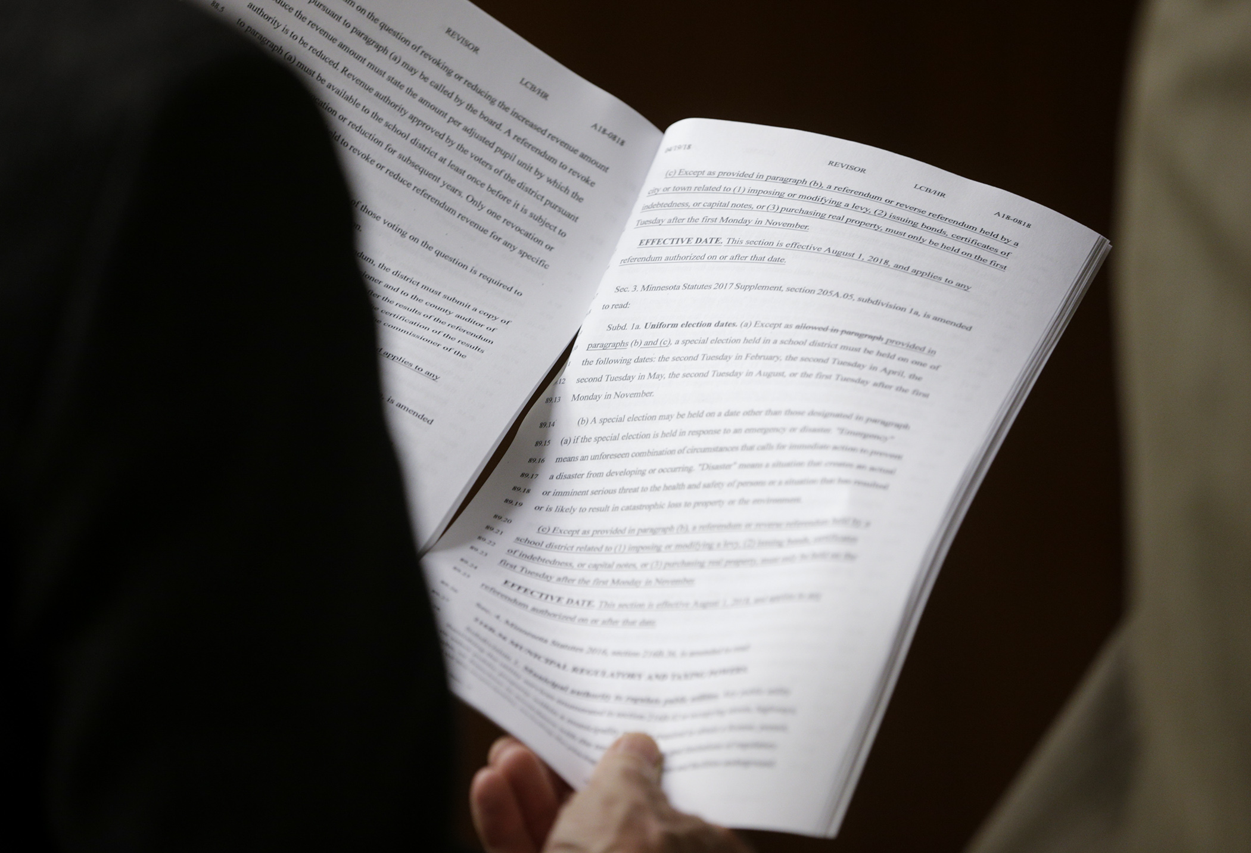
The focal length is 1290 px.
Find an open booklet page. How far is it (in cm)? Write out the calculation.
Position in the image: (755, 466)
Edge pixels: (569, 775), (924, 165)
Apparent size = sqrt((924 - 569)**2 + (775 - 165)**2) = 706 px
Real size ~ 26.0 cm
Depth = focal length * real size / apparent size = 1290 * 26.0 / 706 = 47.5 cm
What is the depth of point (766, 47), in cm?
61.8
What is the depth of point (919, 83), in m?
0.607
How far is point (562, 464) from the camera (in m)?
0.496
